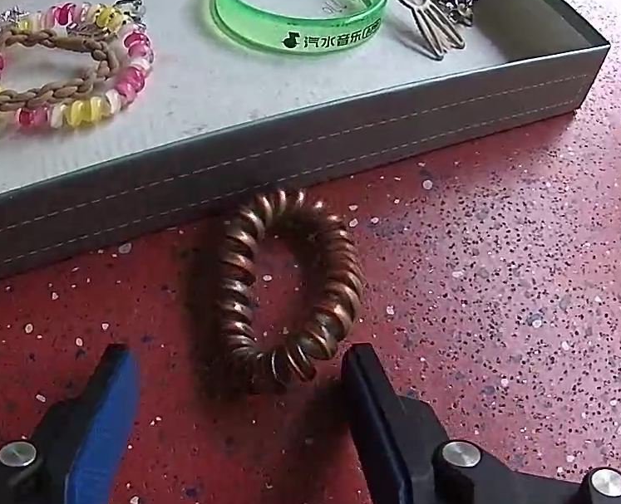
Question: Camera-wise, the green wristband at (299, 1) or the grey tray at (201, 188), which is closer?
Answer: The grey tray, it seems.

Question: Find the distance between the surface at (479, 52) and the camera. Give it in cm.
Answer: 20.5 centimetres, roughly.

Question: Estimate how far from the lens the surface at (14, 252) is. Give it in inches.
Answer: It's roughly 4.9 inches from the lens.

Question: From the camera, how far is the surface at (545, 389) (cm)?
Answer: Approximately 13.4 centimetres.

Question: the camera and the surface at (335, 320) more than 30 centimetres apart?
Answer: no

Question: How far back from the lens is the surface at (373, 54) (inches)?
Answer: I'd estimate 7.7 inches.

